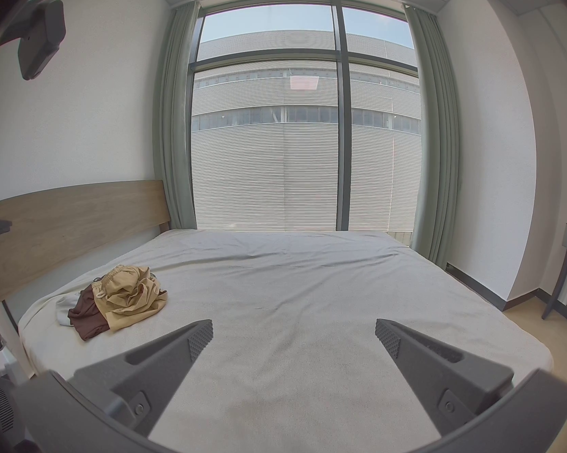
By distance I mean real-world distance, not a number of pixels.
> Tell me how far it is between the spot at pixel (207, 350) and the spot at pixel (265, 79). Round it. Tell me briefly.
It's about 195 cm.
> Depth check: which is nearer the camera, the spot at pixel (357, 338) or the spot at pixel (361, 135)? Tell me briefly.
That would be the spot at pixel (357, 338).
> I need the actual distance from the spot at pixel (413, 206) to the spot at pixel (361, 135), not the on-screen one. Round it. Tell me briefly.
That's roughly 81 cm.
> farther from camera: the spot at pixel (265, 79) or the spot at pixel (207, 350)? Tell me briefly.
Looks like the spot at pixel (265, 79).
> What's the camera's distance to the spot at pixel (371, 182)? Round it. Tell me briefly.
Estimated at 140 cm.
